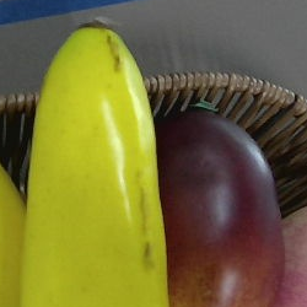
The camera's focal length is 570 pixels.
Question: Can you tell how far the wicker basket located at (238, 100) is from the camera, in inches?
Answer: 9.1

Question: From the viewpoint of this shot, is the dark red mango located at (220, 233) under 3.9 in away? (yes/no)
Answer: No.

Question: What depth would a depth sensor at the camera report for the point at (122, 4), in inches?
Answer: 9.9

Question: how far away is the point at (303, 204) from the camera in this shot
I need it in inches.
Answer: 10.4

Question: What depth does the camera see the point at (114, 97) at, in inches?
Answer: 6.2

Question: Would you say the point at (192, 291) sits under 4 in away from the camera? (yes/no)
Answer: No.

